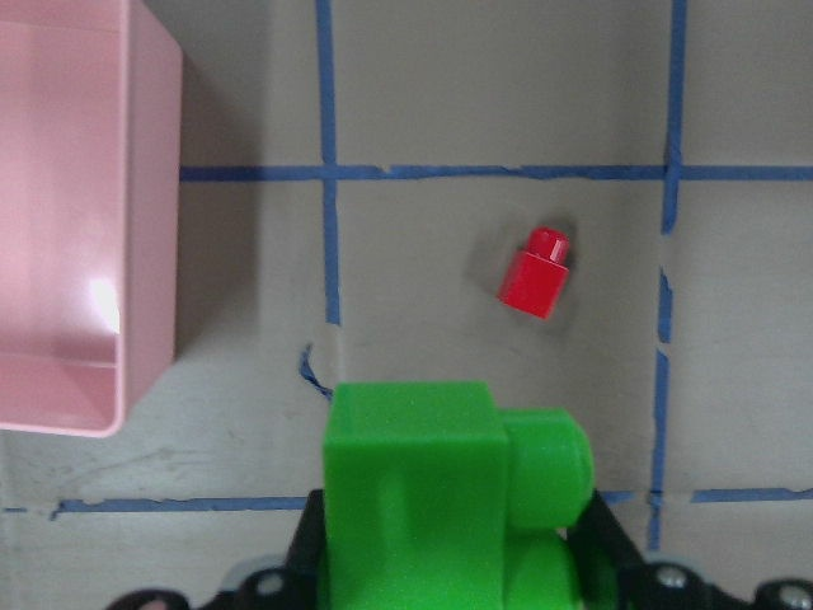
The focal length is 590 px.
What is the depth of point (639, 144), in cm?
40.2
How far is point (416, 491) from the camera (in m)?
0.123
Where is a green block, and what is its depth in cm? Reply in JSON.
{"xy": [433, 489], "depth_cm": 12.3}
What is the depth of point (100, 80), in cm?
38.0
